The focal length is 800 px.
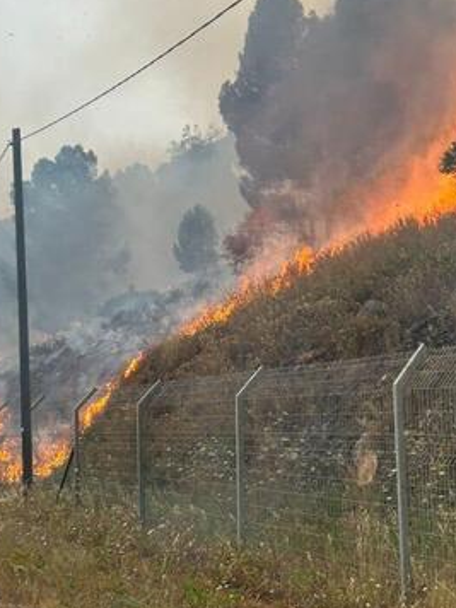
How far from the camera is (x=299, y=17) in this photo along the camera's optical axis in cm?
5503

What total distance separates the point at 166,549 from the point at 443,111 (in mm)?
36435

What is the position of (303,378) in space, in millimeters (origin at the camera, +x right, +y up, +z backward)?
(857, -849, -9057)

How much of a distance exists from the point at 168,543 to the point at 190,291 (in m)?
35.2

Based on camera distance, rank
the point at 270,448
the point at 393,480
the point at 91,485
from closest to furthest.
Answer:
1. the point at 393,480
2. the point at 270,448
3. the point at 91,485

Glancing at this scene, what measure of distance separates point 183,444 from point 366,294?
6361 millimetres

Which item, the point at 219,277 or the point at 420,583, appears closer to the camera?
the point at 420,583

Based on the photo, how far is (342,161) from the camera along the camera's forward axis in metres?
46.2

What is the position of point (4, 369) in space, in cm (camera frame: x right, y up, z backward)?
(-1354, -402, -4885)

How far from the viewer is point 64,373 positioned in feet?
117

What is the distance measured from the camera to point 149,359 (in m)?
22.2

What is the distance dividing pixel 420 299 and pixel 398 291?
785 millimetres

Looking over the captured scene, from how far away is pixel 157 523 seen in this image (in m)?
11.2

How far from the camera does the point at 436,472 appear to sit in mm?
6773

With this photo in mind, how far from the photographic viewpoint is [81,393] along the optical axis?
3025cm

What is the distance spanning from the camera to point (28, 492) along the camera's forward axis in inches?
631

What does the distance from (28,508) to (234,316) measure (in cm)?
771

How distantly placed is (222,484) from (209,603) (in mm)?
3129

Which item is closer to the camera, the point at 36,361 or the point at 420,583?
the point at 420,583

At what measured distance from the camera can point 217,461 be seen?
10169 mm

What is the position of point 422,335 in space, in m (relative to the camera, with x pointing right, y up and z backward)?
(3.22, -0.52, -13.11)

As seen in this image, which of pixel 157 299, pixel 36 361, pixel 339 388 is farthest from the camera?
pixel 157 299

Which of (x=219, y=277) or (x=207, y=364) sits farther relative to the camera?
(x=219, y=277)
